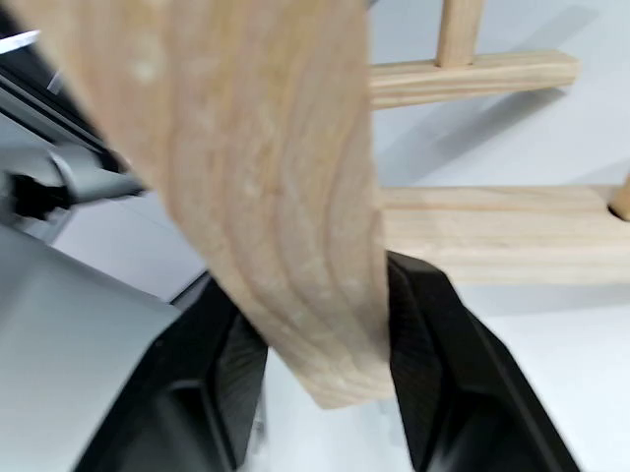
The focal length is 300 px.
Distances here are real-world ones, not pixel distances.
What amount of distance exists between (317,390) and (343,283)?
0.190ft

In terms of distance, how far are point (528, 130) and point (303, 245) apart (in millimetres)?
298

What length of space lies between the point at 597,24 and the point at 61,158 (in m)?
0.56

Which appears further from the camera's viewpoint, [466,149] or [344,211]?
[466,149]

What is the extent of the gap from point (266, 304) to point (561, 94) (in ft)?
1.09

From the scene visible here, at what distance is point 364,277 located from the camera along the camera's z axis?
0.06m

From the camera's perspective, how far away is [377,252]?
6.1 centimetres

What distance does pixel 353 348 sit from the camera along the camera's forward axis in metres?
0.08

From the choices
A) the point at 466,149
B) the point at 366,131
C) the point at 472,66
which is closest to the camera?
the point at 366,131

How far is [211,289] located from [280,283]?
0.053 ft

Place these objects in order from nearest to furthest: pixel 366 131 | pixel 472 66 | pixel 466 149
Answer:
pixel 366 131 → pixel 472 66 → pixel 466 149

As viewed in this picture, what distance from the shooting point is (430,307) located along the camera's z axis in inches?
2.40

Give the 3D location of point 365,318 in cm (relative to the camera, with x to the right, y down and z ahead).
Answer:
(1.1, 1.6, 7.1)

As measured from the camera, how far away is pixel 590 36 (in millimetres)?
268

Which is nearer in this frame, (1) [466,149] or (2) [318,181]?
(2) [318,181]

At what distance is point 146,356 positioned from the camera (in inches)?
2.22

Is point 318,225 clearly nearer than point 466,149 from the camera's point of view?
Yes

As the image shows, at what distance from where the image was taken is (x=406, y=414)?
0.220 ft

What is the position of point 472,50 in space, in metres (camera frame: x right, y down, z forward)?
(0.118, -0.155, 0.233)

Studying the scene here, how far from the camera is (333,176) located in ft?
0.18

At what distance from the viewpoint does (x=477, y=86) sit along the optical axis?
9.70 inches

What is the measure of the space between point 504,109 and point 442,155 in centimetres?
6.8

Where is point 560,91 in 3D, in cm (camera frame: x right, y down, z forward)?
(21.2, -13.9, 26.3)
